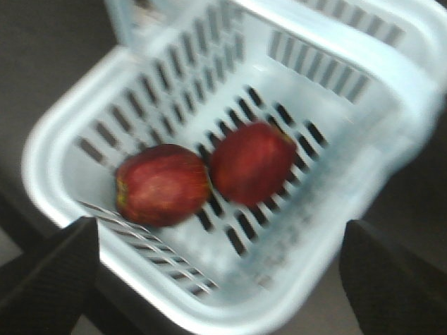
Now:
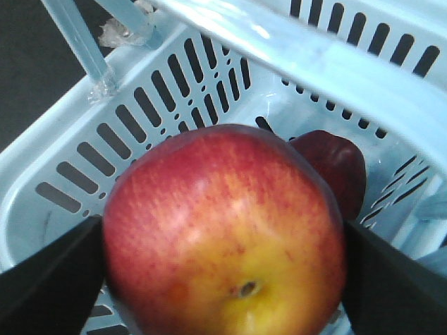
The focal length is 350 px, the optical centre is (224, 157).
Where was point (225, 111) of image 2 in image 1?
[221, 82]
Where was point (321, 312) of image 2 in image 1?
moved
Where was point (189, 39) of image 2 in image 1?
[199, 18]
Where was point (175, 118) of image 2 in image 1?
[184, 87]
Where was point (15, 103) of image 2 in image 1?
[18, 75]
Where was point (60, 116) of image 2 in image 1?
[99, 83]
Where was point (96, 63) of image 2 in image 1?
[130, 38]
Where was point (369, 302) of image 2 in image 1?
on the gripper
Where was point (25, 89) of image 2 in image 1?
[26, 62]
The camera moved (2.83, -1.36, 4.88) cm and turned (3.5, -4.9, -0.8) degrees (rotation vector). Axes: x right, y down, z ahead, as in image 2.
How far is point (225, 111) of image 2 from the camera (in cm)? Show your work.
In image 1: (221, 82)
Lens distortion: small
Corrected for the turn = (221, 82) rotated by (-3.5, 4.9, 0.8) degrees = (252, 104)
Disparity in x = 252 - 225 = 27 px
Pixels from centre = 252 - 224 = 28 px
Depth = (focal length * move right - pixels from centre * move ahead) / disparity = (350 * 2.83 - 28 * 4.88) / 27 = (990.5 - 136.64) / 27 = 853.86 / 27 = 31.6 cm
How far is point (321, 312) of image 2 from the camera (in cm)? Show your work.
In image 1: it moved, so can't triangulate
Depth by eye ~ 9.7 cm
